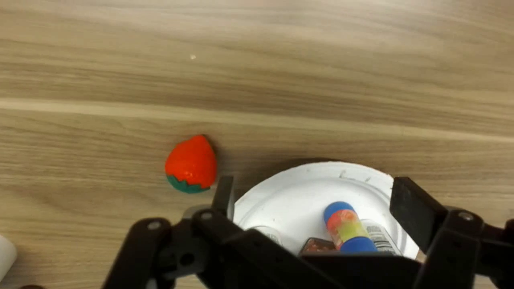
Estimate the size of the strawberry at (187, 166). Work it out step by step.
Physical span ≈ 4.3 cm
Opposite edges: (165, 174), (216, 157)
Span in the image = √((216 - 165)² + (174 - 157)²) = 54 px
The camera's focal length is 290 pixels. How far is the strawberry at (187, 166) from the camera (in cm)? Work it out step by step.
Distance = focal length × physical span / span in the image = 290 × 4.3 / 54 = 23.1 cm
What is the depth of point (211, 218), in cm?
11.2
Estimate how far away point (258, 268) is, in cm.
8.1
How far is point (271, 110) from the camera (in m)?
0.26
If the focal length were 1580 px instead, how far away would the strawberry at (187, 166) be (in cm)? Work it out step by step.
Distance = focal length × physical span / span in the image = 1580 × 4.3 / 54 = 125.8 cm
